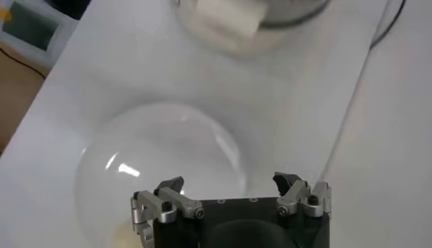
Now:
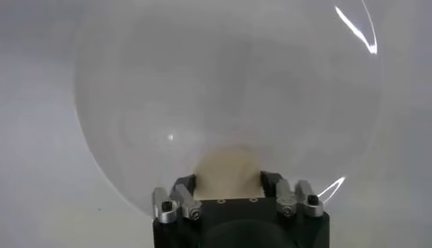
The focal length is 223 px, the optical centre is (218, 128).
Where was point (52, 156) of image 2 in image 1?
[43, 192]
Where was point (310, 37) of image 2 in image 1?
[210, 167]
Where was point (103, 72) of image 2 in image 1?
[92, 156]
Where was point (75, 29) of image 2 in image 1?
[86, 129]
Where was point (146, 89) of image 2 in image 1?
[112, 171]
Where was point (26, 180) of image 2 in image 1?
[21, 202]
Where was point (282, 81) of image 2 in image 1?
[188, 186]
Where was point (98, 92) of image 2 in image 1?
[85, 166]
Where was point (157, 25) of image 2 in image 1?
[130, 140]
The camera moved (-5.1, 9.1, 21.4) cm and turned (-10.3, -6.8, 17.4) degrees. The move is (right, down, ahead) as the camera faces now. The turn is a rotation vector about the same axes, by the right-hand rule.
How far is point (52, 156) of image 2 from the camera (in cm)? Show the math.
Match in image 1: (43, 192)
Lens distortion: small
With the camera's turn undone = (43, 192) rotated by (10.3, 6.8, -17.4) degrees = (107, 187)
Shift in x = 107 - 52 = 55 px
Pixels from centre = 107 - 218 = -111 px
Depth = (focal length * move right - pixels from centre * move ahead) / shift = (223 * (-5.1) - (-111) * 21.4) / 55 = (-1137.3 - (-2375.4)) / 55 = 1238.1 / 55 = 22.5 cm
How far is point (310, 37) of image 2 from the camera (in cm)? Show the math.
Match in image 1: (210, 167)
Lens distortion: small
With the camera's turn undone = (210, 167) rotated by (10.3, 6.8, -17.4) degrees = (242, 124)
Shift in y = 124 - 37 = 87 px
Pixels from centre = 124 - 128 = -4 px
Depth = (focal length * move down - pixels from centre * move ahead) / shift = (223 * 9.1 - (-4) * 21.4) / 87 = (2029.3 - (-85.6)) / 87 = 2114.9 / 87 = 24.3 cm
